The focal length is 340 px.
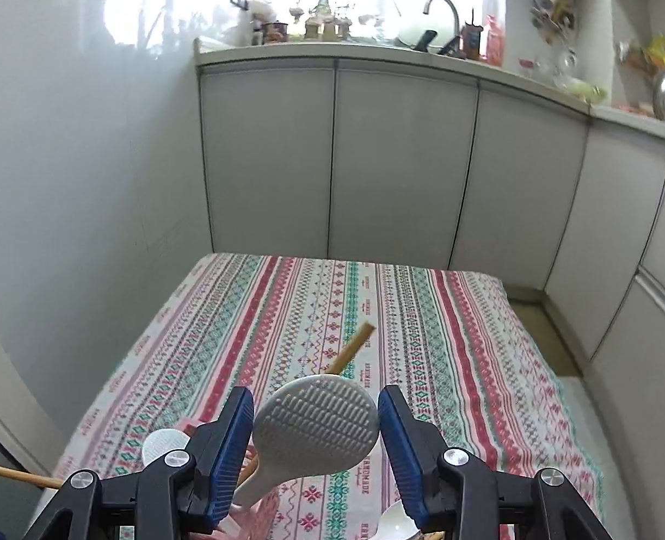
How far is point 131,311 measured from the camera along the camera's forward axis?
2.180 ft

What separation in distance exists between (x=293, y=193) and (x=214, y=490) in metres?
0.99

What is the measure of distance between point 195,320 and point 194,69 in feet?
2.52

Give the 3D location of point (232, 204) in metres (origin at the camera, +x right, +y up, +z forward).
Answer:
(-0.322, 0.217, 1.044)

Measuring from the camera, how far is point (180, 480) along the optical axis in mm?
64

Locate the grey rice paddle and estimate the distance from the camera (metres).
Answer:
[316,430], 0.110 metres

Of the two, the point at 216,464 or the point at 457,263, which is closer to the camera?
the point at 216,464

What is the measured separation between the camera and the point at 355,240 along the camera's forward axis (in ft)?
3.52

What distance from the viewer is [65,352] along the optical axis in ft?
1.45

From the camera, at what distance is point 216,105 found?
0.88 m

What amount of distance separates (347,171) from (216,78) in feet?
1.61

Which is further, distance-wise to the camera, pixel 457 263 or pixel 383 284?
pixel 457 263

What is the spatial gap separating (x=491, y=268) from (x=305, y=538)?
1.06 metres

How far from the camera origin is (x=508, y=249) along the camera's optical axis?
1032 millimetres

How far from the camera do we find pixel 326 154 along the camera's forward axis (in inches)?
37.15

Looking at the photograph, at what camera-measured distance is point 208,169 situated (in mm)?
990

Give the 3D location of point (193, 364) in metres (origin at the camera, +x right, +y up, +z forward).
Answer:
(-0.179, -0.119, 0.393)

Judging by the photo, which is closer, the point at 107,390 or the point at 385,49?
the point at 107,390
